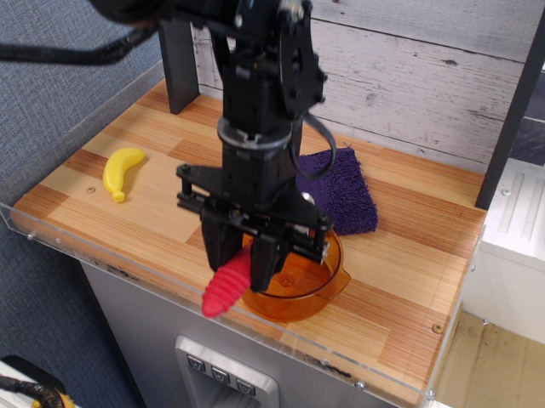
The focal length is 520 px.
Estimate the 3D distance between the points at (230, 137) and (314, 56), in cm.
5.8
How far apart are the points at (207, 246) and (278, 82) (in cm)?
12.2
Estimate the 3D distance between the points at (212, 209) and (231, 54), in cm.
9.3
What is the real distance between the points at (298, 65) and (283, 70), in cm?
2.7
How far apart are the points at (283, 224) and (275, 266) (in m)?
0.027
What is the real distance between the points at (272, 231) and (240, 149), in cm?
5.9
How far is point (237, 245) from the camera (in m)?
0.345
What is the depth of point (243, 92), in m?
0.253
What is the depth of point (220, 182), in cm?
30.8
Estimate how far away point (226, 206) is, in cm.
31.8
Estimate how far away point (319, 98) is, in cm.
27.5
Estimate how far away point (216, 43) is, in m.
0.253
